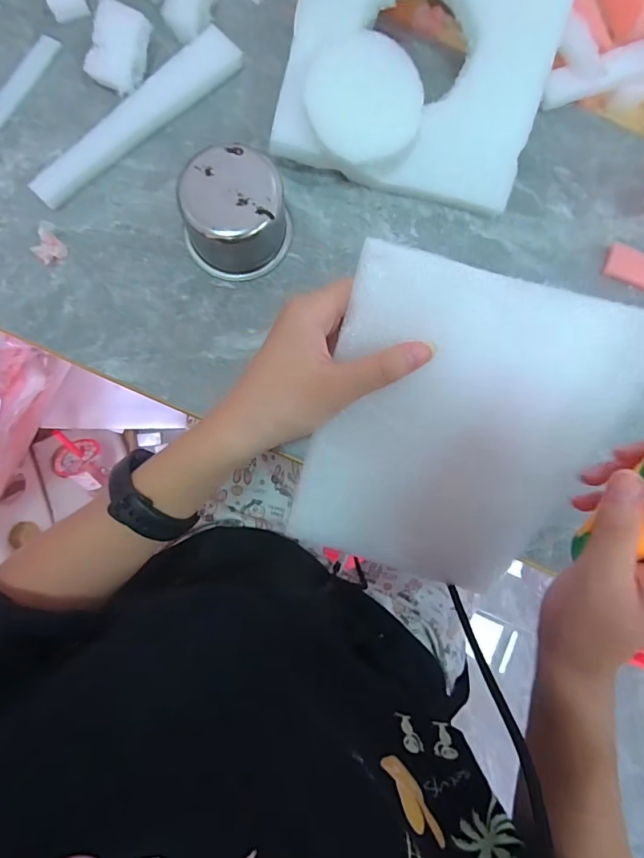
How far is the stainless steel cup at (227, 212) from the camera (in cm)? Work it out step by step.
Edges: (234, 144), (234, 280)
Actual span: about 9.5 cm
Apparent span = 280 - 144 = 136 px
Focal length: about 440 px
Distance from the camera = focal length * actual span / apparent span = 440 * 9.5 / 136 = 30.7 cm
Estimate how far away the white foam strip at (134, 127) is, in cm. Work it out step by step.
Edges: (42, 201), (232, 42)
Actual span: about 18.0 cm
Apparent span = sqrt((232 - 42)^2 + (201 - 42)^2) = 248 px
Distance from the camera = focal length * actual span / apparent span = 440 * 18.0 / 248 = 31.9 cm
